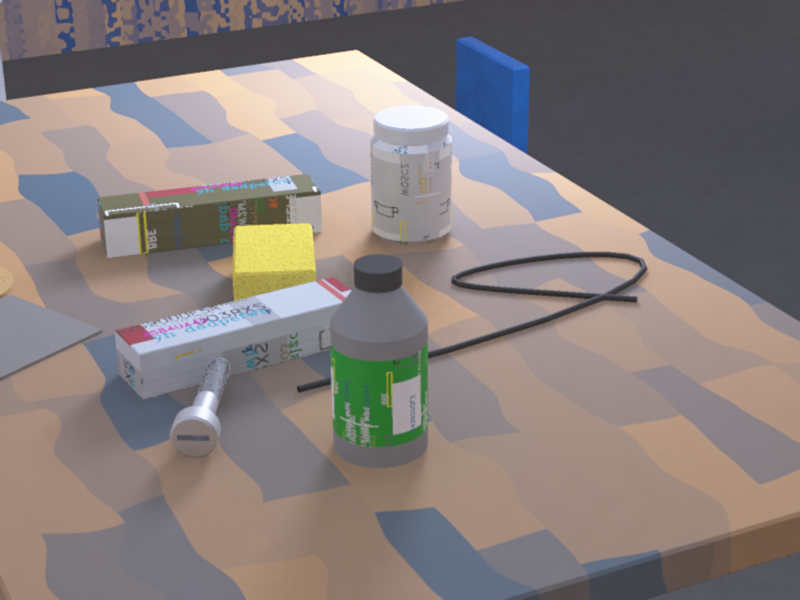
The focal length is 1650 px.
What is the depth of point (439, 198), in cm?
134.5
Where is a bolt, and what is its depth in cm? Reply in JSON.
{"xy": [200, 419], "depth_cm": 103.7}
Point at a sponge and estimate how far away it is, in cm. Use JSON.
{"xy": [272, 258], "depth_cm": 124.5}
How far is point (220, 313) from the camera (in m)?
1.16
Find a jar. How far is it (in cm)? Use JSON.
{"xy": [411, 175], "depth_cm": 132.7}
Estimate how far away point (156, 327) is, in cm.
114.3
